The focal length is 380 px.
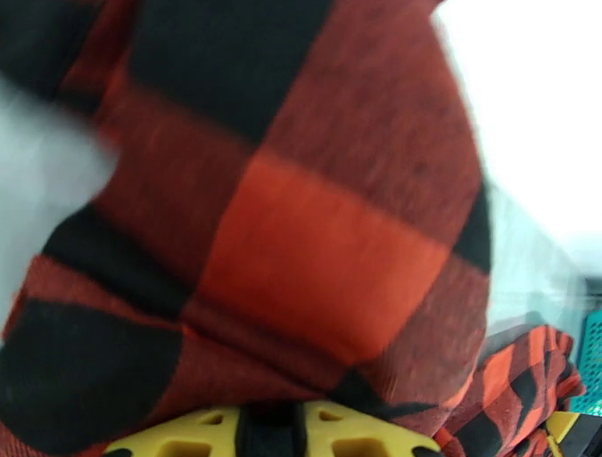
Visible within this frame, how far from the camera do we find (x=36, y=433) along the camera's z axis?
0.181ft

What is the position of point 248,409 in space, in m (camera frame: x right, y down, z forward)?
(-0.012, 0.043, 0.082)

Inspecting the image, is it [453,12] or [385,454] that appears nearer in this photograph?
[385,454]

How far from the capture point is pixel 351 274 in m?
0.08

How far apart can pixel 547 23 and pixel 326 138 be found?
10.0cm

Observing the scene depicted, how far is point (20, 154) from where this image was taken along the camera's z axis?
0.211 feet

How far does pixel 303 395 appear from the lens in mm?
83

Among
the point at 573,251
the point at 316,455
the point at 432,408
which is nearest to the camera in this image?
the point at 316,455

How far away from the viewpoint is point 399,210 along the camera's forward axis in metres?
0.08

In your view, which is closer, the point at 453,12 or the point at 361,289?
the point at 361,289

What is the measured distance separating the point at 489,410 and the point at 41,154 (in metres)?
0.22

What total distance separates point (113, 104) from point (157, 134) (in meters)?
0.01

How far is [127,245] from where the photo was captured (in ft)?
0.25

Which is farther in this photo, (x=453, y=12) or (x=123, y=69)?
(x=453, y=12)

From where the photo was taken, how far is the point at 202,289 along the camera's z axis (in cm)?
8.1

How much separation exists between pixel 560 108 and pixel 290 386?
6.33 inches

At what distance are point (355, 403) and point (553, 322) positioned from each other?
30.9 centimetres

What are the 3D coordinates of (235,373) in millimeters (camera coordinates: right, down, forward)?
(-14, 33, 80)

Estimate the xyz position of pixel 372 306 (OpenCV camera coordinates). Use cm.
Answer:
(1.5, 1.7, 7.8)

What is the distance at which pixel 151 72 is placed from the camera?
0.224ft

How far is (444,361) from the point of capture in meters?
0.09

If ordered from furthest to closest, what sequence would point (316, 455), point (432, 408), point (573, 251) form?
point (573, 251) > point (432, 408) > point (316, 455)

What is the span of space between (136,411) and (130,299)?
2.5cm
